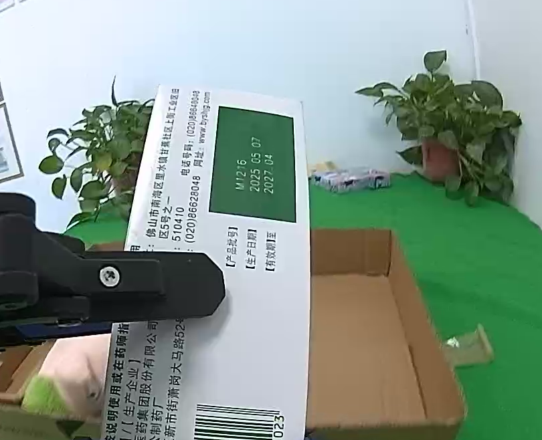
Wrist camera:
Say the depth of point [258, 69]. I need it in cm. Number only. 123.7
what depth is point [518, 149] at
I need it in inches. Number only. 36.8
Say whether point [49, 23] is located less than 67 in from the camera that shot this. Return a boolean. true
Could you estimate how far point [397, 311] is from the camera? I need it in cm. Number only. 48.9
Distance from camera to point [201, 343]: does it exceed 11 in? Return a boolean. false
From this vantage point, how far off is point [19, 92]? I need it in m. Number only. 1.299
